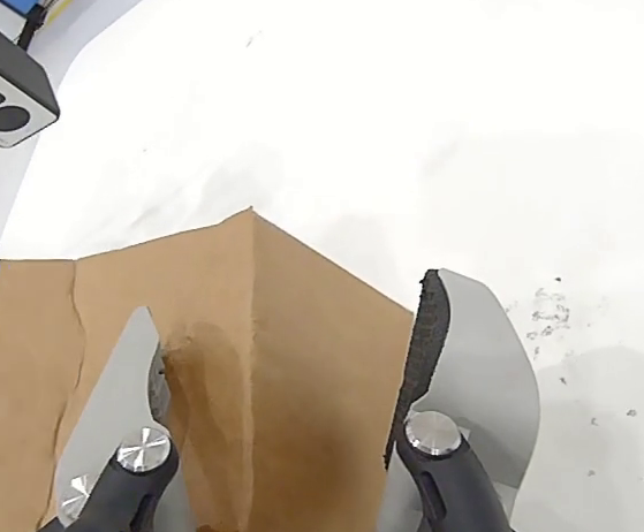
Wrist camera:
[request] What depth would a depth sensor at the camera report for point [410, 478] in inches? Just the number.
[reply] 3.2
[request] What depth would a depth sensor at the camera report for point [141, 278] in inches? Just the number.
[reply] 5.6
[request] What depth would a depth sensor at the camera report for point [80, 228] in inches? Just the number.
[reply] 17.5
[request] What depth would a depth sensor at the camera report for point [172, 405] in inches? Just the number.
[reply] 4.8
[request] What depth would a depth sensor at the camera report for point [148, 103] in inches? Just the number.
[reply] 17.3
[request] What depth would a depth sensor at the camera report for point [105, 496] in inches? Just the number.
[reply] 3.0
